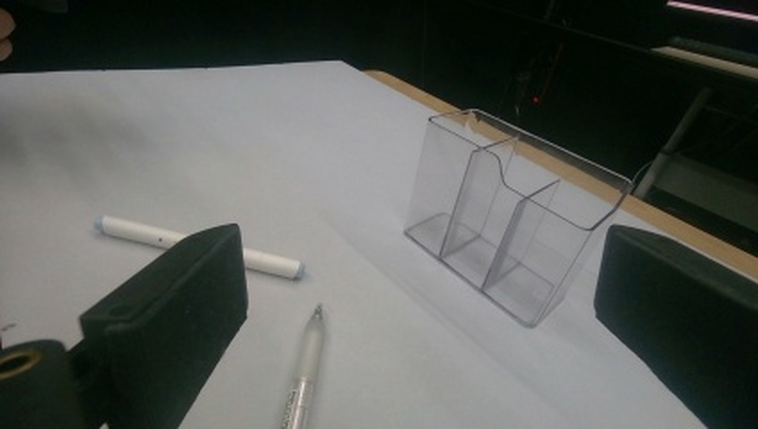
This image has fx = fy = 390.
**Question:** Planning a pinch grasp on the organizer at (513, 201): how wide is it?
**Answer:** approximately 123 millimeters

**Question:** In this picture, how far from the camera is the organizer at (513, 201)?
**Answer:** approximately 240 millimeters

